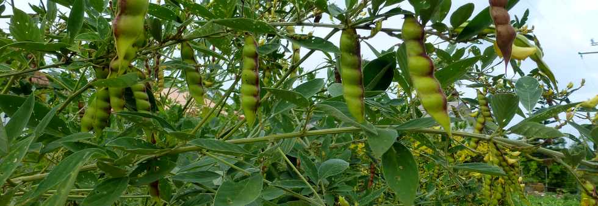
In real life, the green seed pod at (424,74) is about 7.4 cm long.
The true width of the green seed pod at (424,74) is 1.3 cm.
The camera sees the green leaf at (246,25) at a depth of 35.4 cm.
A straight line from the green seed pod at (424,74) to the green leaf at (246,25) would be 11.2 cm long.
